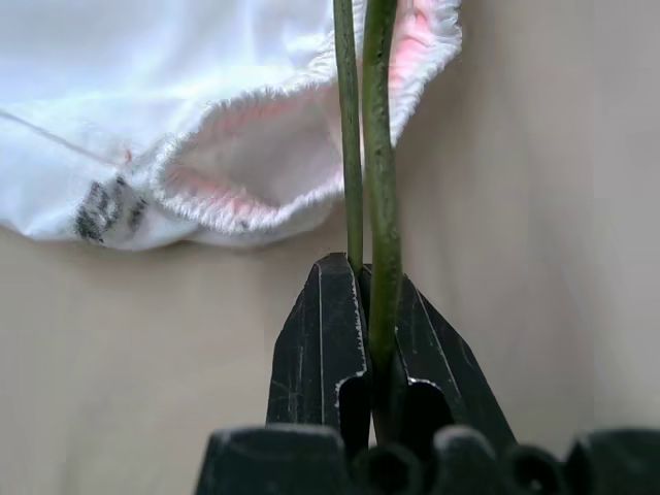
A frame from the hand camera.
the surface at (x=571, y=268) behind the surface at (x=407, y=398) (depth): 0.083 metres
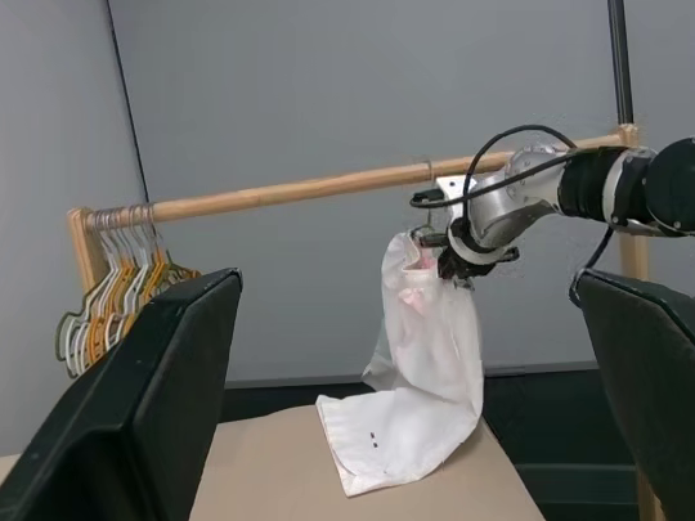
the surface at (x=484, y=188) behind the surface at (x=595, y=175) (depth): 0.117 metres
